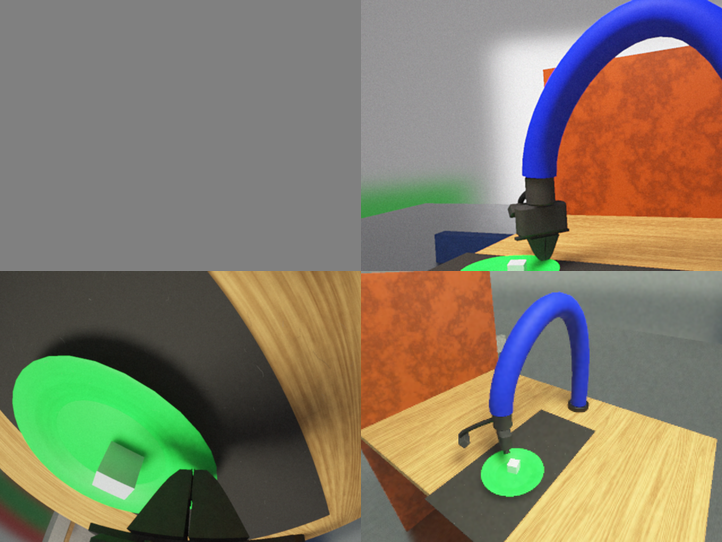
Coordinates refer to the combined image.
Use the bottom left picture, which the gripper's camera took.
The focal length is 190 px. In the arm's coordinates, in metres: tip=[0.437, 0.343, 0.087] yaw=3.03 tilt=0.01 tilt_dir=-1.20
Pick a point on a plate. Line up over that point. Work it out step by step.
Plate: pixel (97, 414)
Where the gripper would land: (194, 464)
Error right in the picture ≈ -0.067 m
Error up in the picture ≈ 0.032 m
Picture right, in the arm's axes = (cos(yaw), sin(yaw)) = (cos(3.03), sin(3.03)) = (-0.994, 0.111)
Picture up, in the arm's axes = (-sin(yaw), cos(yaw)) = (-0.111, -0.994)
Move = error right × picture right + error up × picture up = -0.067 × (-0.994, 0.111) + 0.032 × (-0.111, -0.994) = (0.063, -0.039) m
Goal = tip + move = (0.437, 0.343) + (0.063, -0.039) = (0.500, 0.304) m
Length of the move = √(0.063² + (-0.039)²) = 0.074 m
Already lined up (within 0.02 m)? 0.074 ≥ 0.02, so no
